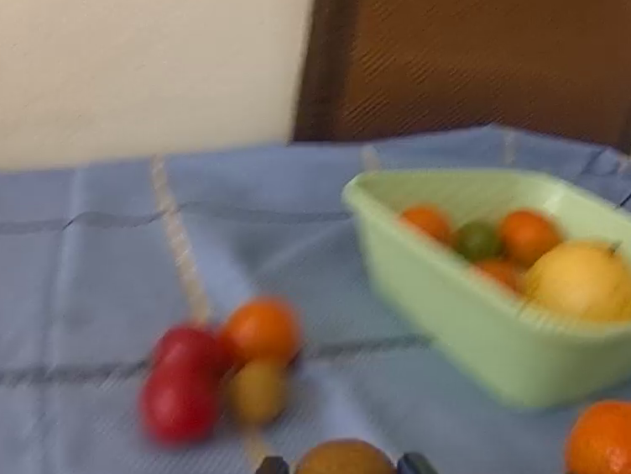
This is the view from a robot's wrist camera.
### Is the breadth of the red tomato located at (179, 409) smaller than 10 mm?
no

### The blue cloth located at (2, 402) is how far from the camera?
around 220 mm

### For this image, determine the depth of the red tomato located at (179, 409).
around 211 mm

